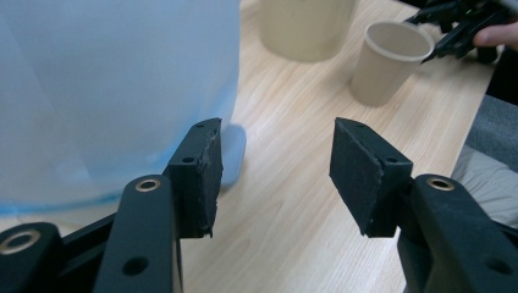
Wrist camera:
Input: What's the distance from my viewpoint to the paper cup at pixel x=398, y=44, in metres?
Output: Looks like 0.321m.
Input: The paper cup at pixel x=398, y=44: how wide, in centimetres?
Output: About 6.3cm, judging by the image.
